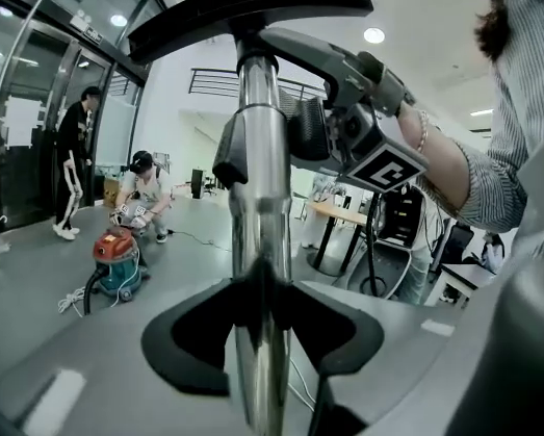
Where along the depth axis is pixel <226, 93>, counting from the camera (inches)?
about 133.8 inches
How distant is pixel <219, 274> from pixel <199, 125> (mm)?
about 5594 millimetres
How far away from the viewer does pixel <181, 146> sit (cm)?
about 401.5 centimetres
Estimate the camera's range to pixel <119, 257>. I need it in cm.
about 71.6 centimetres
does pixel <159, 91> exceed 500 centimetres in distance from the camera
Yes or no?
no
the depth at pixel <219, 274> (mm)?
about 1433 millimetres
